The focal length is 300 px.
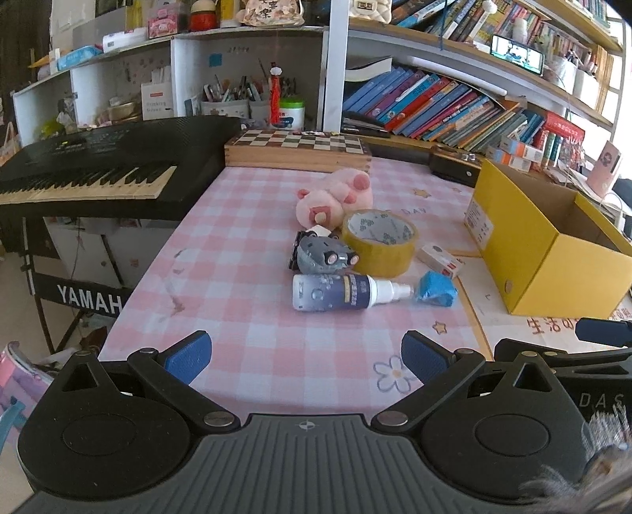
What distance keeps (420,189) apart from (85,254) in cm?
120.3

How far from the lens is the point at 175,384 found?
0.073 meters

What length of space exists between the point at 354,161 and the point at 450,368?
0.501 meters

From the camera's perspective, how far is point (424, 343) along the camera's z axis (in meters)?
0.116

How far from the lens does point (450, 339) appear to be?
25.5 cm

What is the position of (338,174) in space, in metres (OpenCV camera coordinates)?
(0.043, -0.114, 0.366)

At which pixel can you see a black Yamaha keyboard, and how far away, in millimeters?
(91, 174), 495 millimeters

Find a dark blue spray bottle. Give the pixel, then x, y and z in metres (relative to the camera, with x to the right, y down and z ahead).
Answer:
(344,293), at (0.035, 0.026, 0.262)

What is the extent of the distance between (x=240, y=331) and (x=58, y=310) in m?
1.412

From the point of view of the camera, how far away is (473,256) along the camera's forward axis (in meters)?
0.366

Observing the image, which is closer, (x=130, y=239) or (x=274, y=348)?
(x=274, y=348)

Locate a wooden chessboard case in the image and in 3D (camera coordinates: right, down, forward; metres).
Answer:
[298,152], at (-0.012, -0.205, 0.522)

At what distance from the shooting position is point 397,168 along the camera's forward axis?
0.607 metres

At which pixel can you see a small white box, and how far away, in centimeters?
(441,259), 33.0 centimeters

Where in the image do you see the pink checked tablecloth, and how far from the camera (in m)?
(237,277), 0.308 m

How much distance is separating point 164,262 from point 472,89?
2.632ft

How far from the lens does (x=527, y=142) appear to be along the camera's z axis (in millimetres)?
635

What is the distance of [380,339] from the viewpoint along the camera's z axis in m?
0.255

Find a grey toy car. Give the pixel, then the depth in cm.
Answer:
(322, 257), 27.2 cm

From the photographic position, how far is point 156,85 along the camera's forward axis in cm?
64.4

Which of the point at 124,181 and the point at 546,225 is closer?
the point at 546,225

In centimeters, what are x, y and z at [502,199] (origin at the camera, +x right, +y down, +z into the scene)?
(26.0, -8.4, 32.0)
